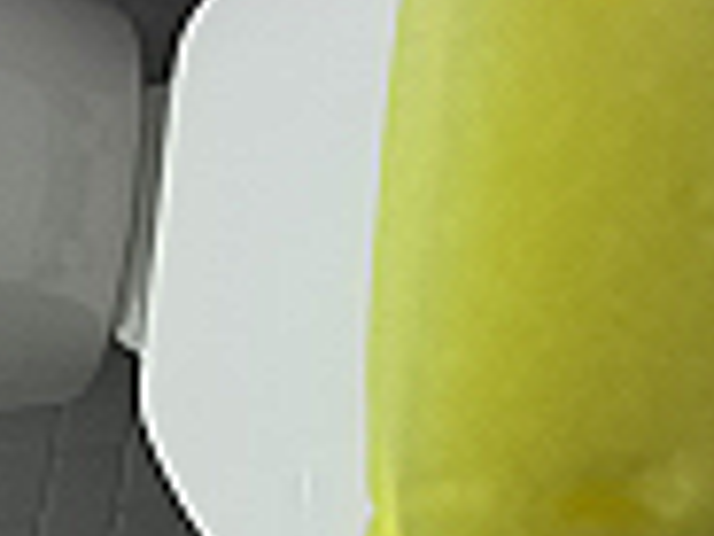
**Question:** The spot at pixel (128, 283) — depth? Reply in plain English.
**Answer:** It's 474 mm away.

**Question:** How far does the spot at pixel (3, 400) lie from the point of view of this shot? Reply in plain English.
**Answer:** Estimated at 446 mm.

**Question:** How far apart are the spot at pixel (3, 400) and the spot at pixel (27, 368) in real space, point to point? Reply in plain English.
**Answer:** approx 23 mm

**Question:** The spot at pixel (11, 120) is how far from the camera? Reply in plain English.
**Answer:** It's 442 mm away.

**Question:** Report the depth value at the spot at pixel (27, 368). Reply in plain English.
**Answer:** 450 mm or so.

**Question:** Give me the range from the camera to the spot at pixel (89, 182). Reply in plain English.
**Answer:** Depth: 460 mm.

